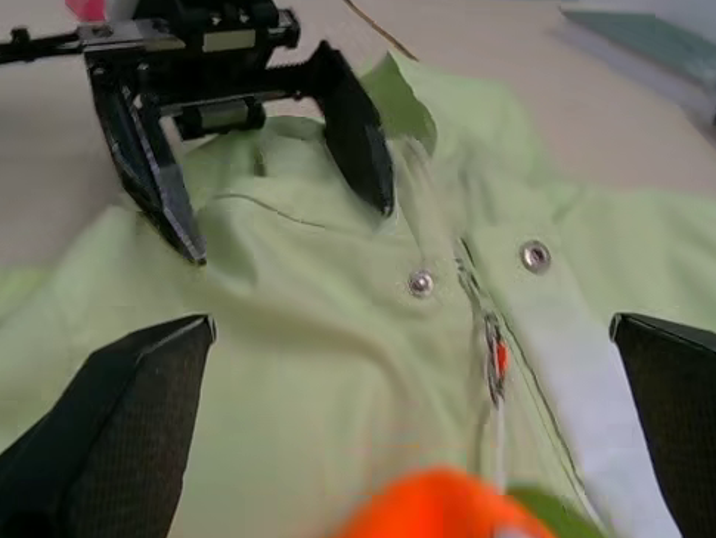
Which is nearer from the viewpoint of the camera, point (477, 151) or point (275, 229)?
point (275, 229)

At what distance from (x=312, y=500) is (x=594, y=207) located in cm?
22.5

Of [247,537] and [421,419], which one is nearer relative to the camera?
[247,537]

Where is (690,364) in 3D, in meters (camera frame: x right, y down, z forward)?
(0.045, 0.013, 0.079)

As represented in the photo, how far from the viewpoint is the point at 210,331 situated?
10.6 centimetres

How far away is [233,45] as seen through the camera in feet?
0.72

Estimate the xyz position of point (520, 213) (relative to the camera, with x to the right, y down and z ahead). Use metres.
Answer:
(0.090, -0.031, 0.323)

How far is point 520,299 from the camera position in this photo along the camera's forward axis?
27.3 centimetres

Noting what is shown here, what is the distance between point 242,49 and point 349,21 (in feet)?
1.35

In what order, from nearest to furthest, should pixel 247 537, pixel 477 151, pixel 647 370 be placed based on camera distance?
pixel 647 370
pixel 247 537
pixel 477 151

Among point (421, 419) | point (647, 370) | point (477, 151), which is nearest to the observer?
point (647, 370)

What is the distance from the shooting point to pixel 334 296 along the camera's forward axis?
0.22 meters

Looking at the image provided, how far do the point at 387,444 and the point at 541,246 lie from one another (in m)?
0.15

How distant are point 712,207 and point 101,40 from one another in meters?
0.31

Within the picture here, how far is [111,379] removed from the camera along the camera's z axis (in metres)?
0.07

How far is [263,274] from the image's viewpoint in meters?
0.21

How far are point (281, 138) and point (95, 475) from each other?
21.9cm

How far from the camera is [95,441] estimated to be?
6.2cm

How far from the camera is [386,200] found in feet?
0.77

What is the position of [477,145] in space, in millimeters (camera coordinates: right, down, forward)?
(73, -75, 357)

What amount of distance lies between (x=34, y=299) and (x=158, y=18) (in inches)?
4.32

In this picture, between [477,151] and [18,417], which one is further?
[477,151]

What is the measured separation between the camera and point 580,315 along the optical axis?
267 mm
